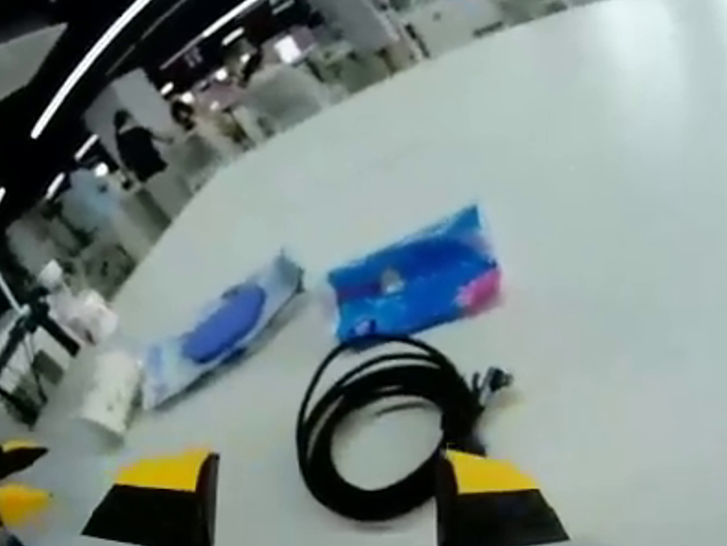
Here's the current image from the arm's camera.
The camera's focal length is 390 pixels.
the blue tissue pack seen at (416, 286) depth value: 11 inches
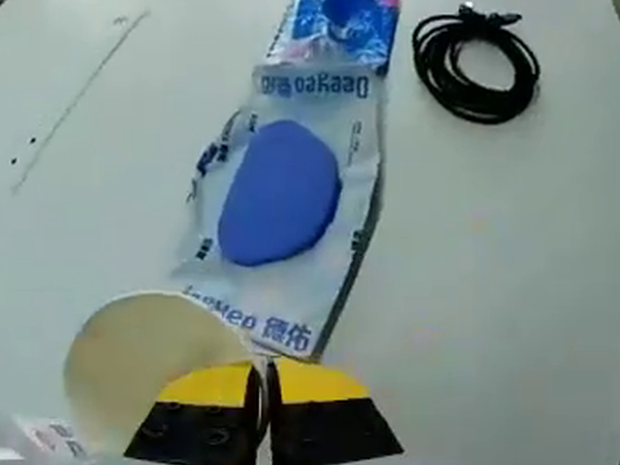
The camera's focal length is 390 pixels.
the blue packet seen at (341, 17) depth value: 13 inches
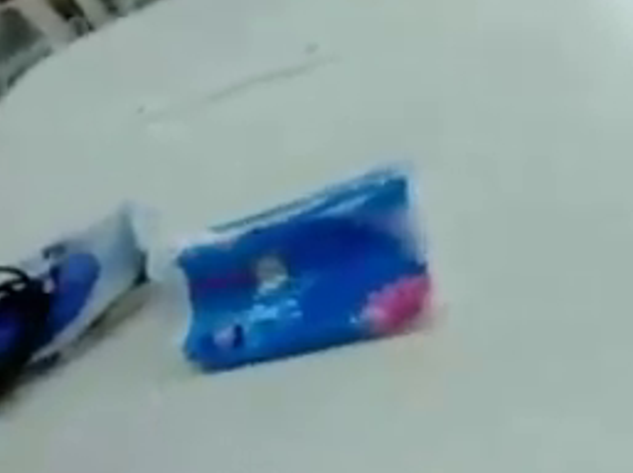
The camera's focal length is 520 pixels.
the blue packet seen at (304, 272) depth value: 11 inches
